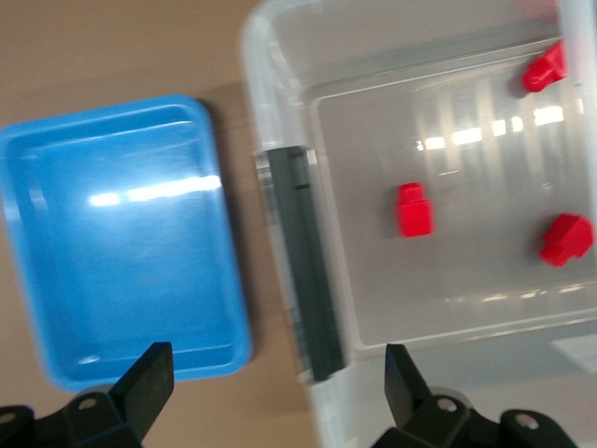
Q: What would you say the width of the red block is? Tell me briefly.
A: That'd be about 3.8 cm.
Q: how long the red block in real life
Tell me briefly.
A: Estimated 5.9 cm.
Q: Could you check which is nearer to the camera, the empty blue tray or the red block? Tell me briefly.
A: The red block, by the look of it.
Q: Give an estimate of the distance between the black latch located at [304, 272] and the empty blue tray located at [120, 244]. Tell me briefly.
A: About 29.6 cm.
Q: How far is the black latch from me, looking through this camera? Tell me briefly.
A: It's 26.4 cm away.
